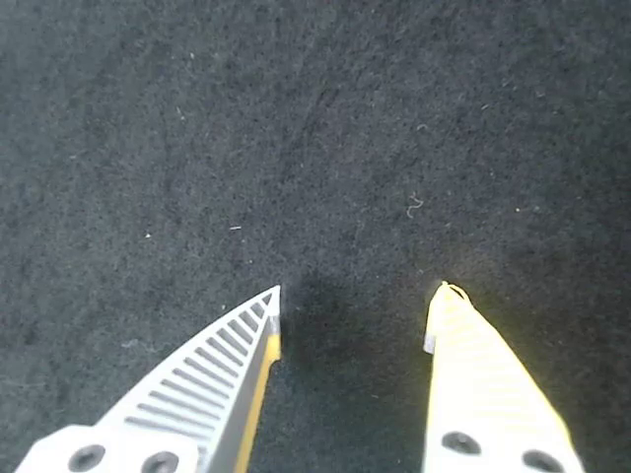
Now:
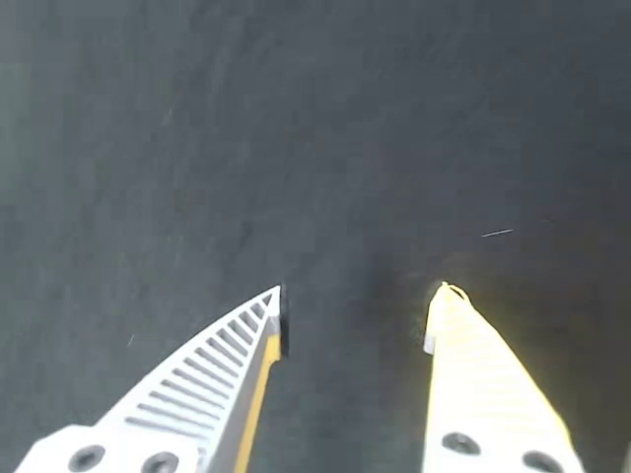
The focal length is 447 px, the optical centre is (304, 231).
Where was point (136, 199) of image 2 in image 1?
[164, 77]
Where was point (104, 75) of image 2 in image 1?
out of view
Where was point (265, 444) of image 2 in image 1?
[287, 393]
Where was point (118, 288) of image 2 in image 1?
[130, 186]
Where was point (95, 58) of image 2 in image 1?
out of view
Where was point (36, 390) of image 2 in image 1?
[18, 297]
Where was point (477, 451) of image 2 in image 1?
on the gripper
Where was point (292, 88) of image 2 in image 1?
out of view
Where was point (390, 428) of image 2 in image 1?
hidden
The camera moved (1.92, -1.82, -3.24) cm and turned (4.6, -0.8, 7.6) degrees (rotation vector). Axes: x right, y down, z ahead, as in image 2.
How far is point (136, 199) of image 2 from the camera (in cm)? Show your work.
In image 1: (164, 77)
Lens distortion: small
Corrected for the turn = (164, 77) rotated by (-4.6, 0.8, -7.6) degrees = (158, 135)
Disparity in y = 135 − 199 = -64 px
Pixels from centre = 135 − 231 = -96 px
Depth = (focal length × move down − pixels from centre × move ahead) / disparity = (447 × (-1.82) − (-96) × (-3.24)) / (-64) = (-813.54 − 311.04) / (-64) = -1124.58 / (-64) = 17.6 cm
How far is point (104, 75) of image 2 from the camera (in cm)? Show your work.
In image 1: out of view, so can't triangulate
Depth by eye ≈ 17.9 cm
